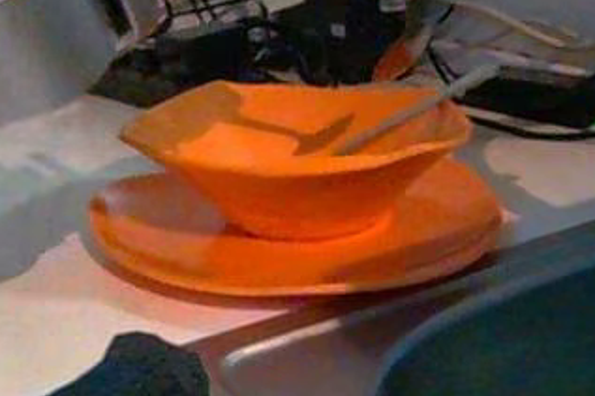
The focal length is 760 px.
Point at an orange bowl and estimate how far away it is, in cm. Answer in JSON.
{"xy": [248, 145], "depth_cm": 47.7}
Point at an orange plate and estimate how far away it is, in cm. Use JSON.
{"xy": [156, 229], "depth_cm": 42.3}
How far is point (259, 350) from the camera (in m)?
0.328
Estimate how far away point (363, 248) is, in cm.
40.5
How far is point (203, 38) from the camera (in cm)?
65.3
